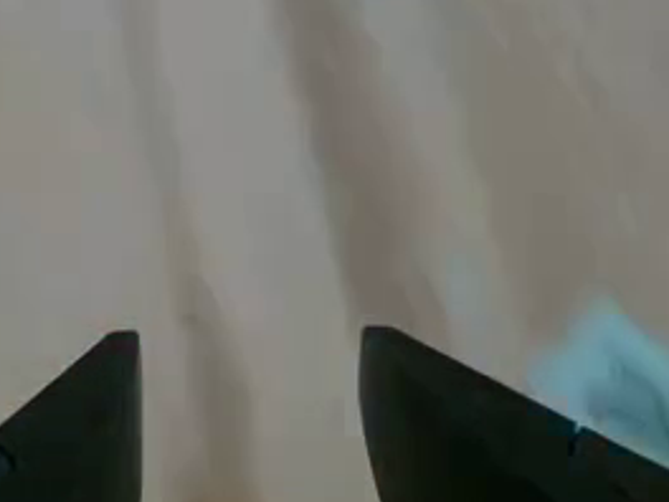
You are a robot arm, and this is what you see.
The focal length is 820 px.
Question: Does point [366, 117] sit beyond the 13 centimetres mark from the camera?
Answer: yes

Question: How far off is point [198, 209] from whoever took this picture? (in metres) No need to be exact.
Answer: Approximately 0.25 metres.

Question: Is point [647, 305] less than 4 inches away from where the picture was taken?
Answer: no

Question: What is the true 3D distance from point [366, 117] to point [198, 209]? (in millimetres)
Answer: Close to 60 millimetres.

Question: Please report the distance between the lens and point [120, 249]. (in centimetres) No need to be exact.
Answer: About 25 centimetres from the camera.

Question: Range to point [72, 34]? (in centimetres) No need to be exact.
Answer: 26 centimetres or so.

